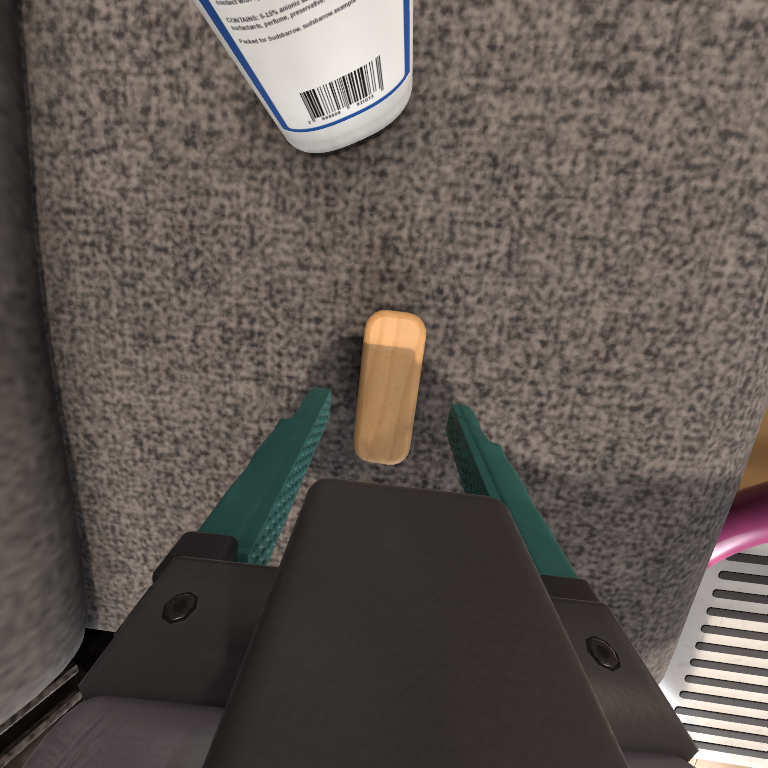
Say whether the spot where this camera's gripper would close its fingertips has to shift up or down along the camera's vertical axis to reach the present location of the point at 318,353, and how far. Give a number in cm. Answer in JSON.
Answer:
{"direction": "up", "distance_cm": 3.5}

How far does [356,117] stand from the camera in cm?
16.5

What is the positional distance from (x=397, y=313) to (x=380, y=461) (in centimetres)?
9.1

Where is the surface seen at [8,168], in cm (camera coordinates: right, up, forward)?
(-23.2, 13.3, 19.4)

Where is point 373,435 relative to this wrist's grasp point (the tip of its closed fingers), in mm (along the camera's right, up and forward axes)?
(-9, -18, 25)

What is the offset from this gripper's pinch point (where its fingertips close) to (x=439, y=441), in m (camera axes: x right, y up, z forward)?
(0.037, -0.027, 0.058)

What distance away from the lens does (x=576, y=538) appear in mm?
236

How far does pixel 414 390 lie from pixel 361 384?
0.104 ft

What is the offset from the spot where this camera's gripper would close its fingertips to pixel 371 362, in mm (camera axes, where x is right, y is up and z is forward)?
(-10, 27, 15)

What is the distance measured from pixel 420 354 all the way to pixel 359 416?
0.172 ft

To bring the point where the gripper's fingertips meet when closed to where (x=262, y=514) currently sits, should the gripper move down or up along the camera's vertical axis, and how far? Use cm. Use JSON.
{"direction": "down", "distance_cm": 2.0}

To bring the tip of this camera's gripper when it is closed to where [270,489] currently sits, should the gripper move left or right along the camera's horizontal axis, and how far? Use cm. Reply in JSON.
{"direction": "left", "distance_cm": 3.6}

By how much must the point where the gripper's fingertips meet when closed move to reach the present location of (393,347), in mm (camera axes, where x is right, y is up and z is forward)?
(3, 35, 12)

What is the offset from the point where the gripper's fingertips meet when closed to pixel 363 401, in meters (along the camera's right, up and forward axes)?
(-0.015, 0.004, 0.020)

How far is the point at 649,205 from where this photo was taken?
0.184 meters

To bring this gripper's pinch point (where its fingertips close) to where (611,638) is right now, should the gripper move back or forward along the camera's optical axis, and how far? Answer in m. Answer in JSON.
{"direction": "back", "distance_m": 0.116}

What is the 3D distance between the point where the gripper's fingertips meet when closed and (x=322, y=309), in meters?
0.088

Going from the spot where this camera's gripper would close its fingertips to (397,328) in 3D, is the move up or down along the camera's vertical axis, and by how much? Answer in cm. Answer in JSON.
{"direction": "up", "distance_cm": 4.6}

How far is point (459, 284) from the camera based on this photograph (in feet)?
0.660

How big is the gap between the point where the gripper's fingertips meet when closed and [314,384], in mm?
76
